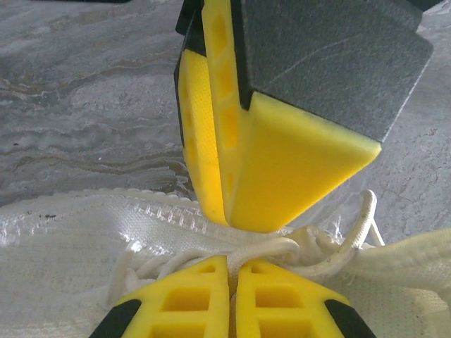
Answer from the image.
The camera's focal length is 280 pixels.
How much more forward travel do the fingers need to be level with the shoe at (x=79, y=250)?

3.3 cm along the approach axis.

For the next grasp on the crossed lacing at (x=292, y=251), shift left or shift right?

Going by the photo, right.

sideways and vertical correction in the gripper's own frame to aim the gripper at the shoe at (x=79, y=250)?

Move the gripper 7.4 cm to the left and 2.1 cm down.

